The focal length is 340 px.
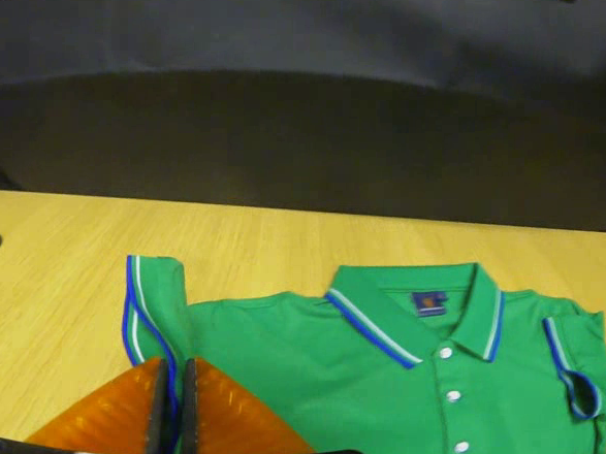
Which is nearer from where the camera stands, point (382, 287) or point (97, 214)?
point (382, 287)

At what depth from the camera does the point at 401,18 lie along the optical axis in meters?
0.245

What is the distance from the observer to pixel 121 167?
1.049 ft

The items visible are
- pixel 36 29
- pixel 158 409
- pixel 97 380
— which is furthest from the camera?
pixel 36 29

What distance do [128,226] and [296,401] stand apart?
27.7 centimetres

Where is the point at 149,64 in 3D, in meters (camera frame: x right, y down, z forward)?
(-0.134, -0.181, 0.257)

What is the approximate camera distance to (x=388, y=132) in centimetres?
31.3

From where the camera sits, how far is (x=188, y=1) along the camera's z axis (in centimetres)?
22.8

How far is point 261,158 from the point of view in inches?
12.88

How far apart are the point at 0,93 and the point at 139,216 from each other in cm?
25.9

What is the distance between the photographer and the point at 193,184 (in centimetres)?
34.0

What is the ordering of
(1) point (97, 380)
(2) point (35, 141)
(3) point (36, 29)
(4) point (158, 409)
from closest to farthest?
(4) point (158, 409) < (1) point (97, 380) < (3) point (36, 29) < (2) point (35, 141)

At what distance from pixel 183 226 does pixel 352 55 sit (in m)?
0.267

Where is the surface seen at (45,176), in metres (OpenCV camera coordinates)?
(-0.311, -0.075, 0.314)

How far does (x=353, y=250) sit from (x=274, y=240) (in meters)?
0.083

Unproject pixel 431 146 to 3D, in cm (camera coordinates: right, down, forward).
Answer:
(14.0, -9.2, 32.2)

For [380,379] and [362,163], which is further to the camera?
[362,163]

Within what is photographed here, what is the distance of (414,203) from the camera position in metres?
0.368

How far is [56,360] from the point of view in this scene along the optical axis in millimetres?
168

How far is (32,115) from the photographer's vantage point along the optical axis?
0.263 meters

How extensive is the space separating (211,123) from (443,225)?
1.010 feet

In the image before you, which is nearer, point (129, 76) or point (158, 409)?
point (158, 409)

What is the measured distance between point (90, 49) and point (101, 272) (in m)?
0.262
